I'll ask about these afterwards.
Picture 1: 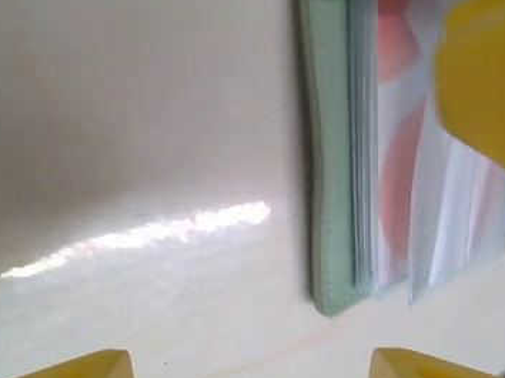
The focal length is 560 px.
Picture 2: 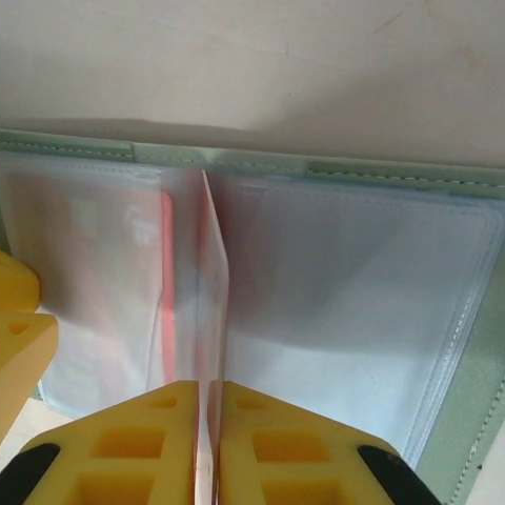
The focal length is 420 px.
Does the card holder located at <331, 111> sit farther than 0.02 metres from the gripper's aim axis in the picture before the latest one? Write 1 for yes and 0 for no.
1
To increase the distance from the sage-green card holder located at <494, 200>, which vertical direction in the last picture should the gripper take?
Down.
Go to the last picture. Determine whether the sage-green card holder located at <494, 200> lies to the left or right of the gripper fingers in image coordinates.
Right.
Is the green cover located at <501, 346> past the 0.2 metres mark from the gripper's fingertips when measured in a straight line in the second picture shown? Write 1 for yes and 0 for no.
0
